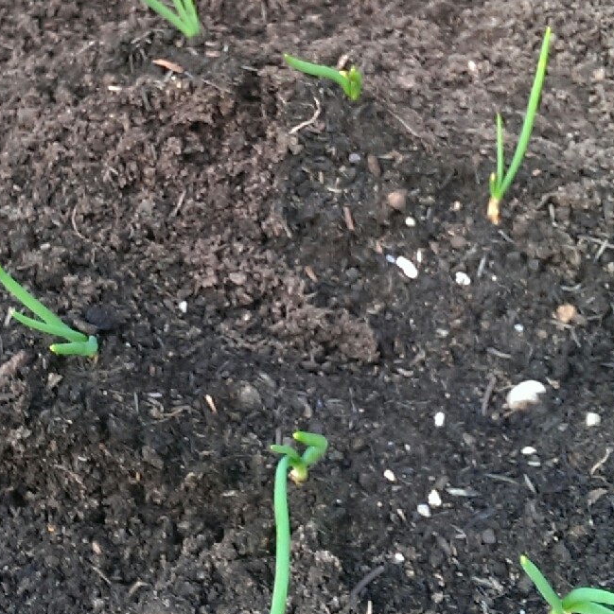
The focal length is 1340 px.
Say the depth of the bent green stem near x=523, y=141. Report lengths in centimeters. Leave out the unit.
67.1
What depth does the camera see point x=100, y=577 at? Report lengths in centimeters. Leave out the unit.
64.7
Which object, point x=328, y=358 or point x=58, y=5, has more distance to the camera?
point x=58, y=5
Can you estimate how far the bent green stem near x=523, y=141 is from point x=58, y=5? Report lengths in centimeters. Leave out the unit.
29.8
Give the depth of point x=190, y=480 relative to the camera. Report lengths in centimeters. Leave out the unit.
65.0
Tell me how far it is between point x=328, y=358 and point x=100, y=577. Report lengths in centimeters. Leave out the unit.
16.1
